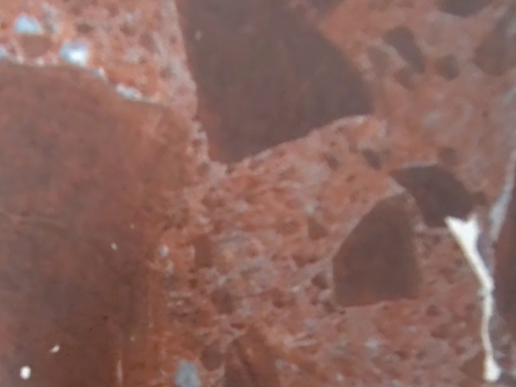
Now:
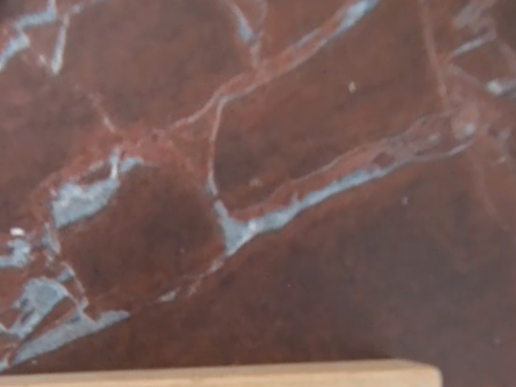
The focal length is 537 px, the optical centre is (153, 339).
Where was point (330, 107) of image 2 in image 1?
out of view
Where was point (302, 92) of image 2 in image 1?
out of view
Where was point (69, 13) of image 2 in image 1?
out of view
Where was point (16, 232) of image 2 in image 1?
out of view
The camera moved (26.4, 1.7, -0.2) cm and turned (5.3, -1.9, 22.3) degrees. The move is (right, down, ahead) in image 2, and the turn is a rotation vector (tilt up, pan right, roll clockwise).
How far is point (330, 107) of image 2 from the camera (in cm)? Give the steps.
Same point in image 1: out of view, so can't triangulate
Depth by eye ≈ 9.7 cm
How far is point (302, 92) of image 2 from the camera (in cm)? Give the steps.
Same point in image 1: out of view, so can't triangulate
Depth by eye ≈ 9.7 cm
